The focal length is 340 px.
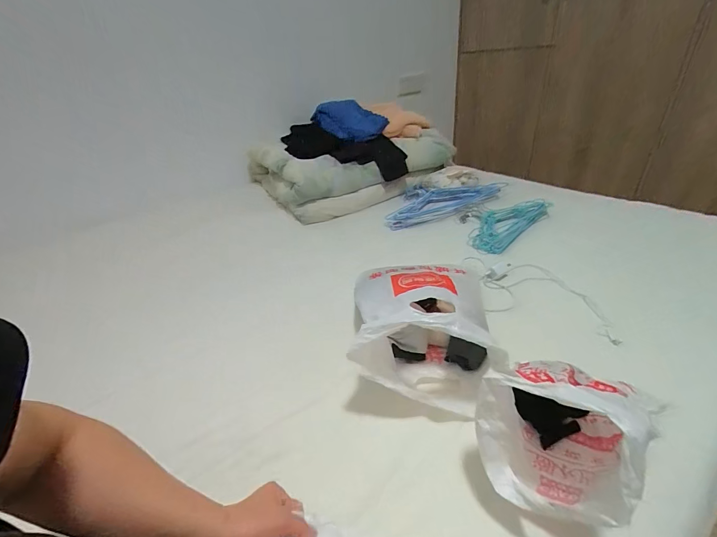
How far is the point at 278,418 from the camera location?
53.7 centimetres

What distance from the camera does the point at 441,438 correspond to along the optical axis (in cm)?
49.2

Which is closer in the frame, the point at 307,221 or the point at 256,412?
the point at 256,412

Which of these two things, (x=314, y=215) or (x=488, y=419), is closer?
(x=488, y=419)

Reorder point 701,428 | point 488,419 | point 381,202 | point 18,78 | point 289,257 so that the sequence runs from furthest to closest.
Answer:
1. point 381,202
2. point 289,257
3. point 18,78
4. point 701,428
5. point 488,419

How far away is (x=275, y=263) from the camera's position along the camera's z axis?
98.2 cm

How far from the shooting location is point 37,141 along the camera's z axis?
0.842m

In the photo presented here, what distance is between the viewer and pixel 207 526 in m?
0.319

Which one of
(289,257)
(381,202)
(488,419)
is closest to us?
(488,419)

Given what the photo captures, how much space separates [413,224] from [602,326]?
22.00 inches

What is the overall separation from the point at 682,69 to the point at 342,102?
135.1 cm

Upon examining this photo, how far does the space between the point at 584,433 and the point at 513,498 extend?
17.7 cm

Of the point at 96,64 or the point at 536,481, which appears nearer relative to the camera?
the point at 536,481

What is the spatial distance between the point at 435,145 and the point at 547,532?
1.139m

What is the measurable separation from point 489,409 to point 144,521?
35.6 centimetres

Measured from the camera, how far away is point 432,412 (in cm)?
51.9

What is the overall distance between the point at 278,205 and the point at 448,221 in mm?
561

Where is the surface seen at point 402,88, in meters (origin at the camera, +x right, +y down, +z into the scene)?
(0.221, -0.906, 1.698)

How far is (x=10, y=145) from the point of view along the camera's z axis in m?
0.836

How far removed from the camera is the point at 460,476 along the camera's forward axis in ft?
1.467

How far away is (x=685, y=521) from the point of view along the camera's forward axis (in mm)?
394

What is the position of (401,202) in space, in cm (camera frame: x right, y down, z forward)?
(14.5, -22.6, 115.3)

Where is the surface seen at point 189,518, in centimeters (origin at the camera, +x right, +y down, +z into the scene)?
(-15.8, 23.4, 31.6)
